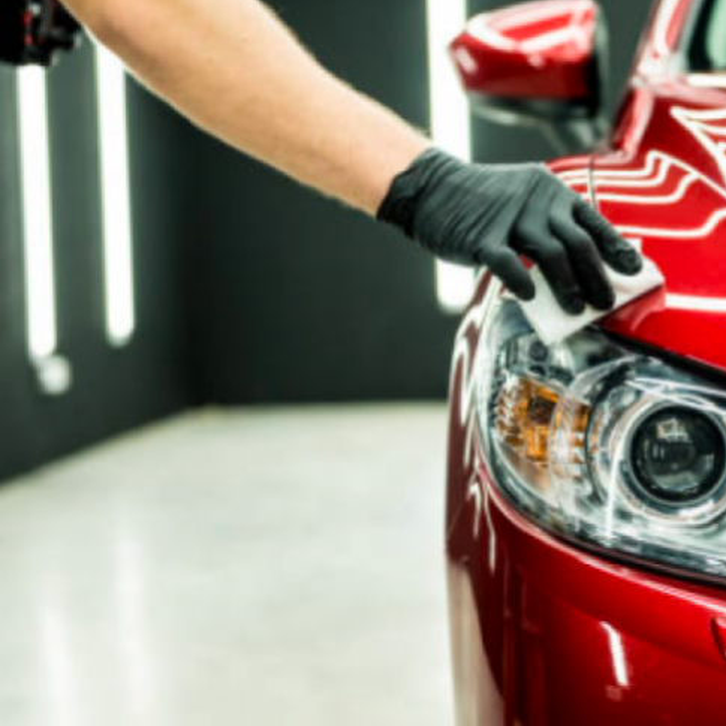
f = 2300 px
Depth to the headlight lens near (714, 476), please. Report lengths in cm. 179.6cm
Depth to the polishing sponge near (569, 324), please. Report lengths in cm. 186.0cm
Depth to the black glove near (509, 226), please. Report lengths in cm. 193.2cm
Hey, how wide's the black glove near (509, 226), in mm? 94mm
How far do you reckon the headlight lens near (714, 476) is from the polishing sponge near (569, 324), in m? 0.177m
